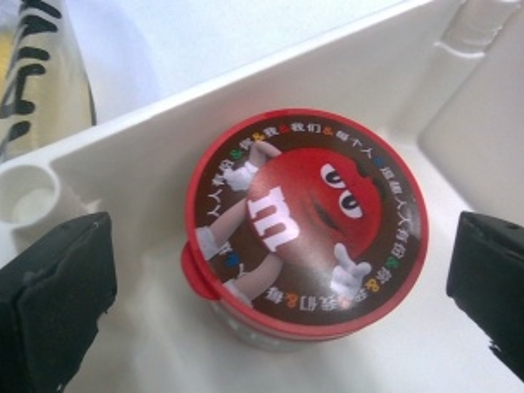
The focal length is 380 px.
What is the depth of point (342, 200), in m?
0.097
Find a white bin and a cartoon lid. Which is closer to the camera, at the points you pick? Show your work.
White bin: at (492, 112), depth ≈ 16.2 cm
Cartoon lid: at (307, 219), depth ≈ 9.4 cm
Depths: 9.4 < 16.2
Closer: cartoon lid
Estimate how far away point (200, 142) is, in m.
0.120
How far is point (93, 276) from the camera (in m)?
0.075
